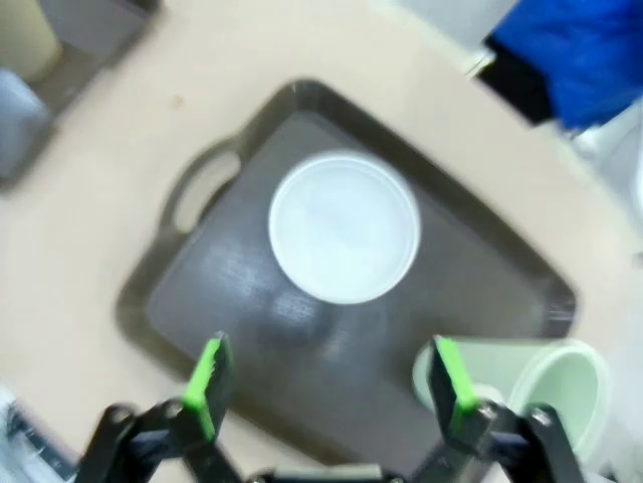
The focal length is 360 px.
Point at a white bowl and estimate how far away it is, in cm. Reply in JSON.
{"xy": [345, 226], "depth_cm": 31.1}
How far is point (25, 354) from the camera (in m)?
0.262
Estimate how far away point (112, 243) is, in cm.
29.2
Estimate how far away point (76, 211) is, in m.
0.289
